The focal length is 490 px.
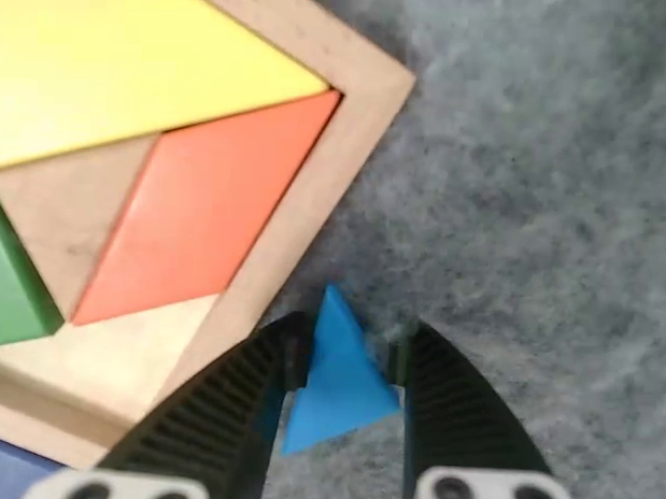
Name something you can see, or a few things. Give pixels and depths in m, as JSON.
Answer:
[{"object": "small blue triangle", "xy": [336, 373], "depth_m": 0.125}]

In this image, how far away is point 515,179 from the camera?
0.112 m

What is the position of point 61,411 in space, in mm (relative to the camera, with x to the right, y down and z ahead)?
(-70, 42, 126)

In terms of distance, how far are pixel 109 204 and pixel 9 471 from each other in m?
0.082

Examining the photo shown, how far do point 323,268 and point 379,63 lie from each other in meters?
0.049

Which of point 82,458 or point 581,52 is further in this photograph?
point 82,458

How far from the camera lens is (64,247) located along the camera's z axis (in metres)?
0.109

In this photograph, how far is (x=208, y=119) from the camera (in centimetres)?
9.8

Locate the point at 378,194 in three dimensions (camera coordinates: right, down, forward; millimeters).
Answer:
(10, -13, 112)

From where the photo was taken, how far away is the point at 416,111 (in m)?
0.105

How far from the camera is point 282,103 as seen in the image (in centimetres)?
9.8

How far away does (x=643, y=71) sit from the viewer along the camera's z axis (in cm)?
10.3

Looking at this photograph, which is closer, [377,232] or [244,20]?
[244,20]

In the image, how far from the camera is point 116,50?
92mm

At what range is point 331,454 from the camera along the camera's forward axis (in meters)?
0.140

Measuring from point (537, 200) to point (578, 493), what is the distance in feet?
0.313

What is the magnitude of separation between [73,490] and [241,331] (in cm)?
5.3
